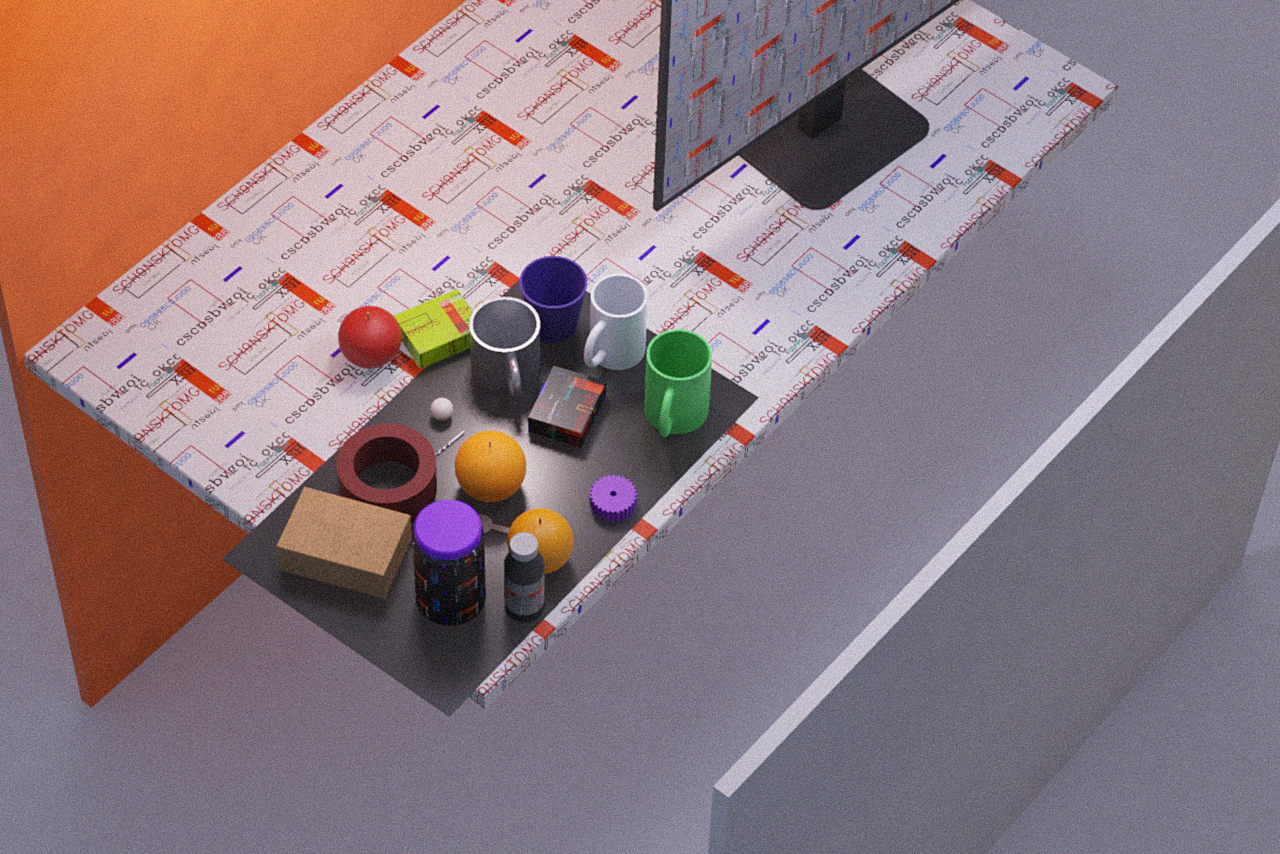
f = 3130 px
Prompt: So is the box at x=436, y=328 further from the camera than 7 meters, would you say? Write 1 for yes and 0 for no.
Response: 0

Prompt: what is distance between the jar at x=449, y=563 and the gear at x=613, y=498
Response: 0.27 meters

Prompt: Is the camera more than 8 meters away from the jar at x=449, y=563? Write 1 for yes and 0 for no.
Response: 0

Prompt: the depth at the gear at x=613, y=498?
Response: 3.60 meters

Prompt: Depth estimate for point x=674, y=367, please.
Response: 3.70 meters

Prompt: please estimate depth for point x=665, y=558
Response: 4.51 meters

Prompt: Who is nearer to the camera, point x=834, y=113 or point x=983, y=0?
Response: point x=834, y=113

